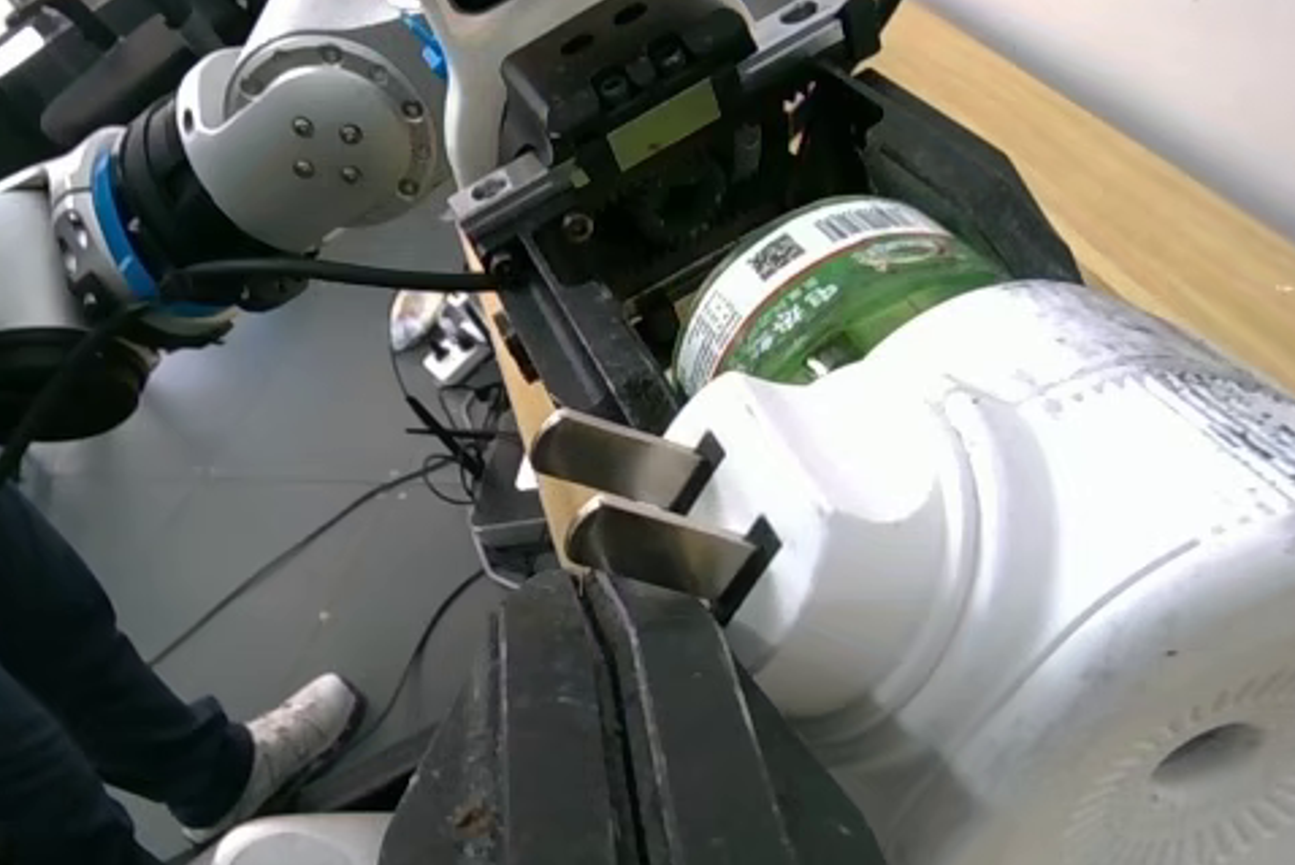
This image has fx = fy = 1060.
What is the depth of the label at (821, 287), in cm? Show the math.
True size: about 3.7 cm
Edge pixels: (676, 365), (939, 225)
Apparent size = sqrt((939 - 676)^2 + (365 - 225)^2) = 298 px
Distance = focal length * true size / apparent size = 1060 * 3.7 / 298 = 13.2 cm
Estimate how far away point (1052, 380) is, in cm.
9.0
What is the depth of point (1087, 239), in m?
0.422
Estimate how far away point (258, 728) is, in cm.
112.6
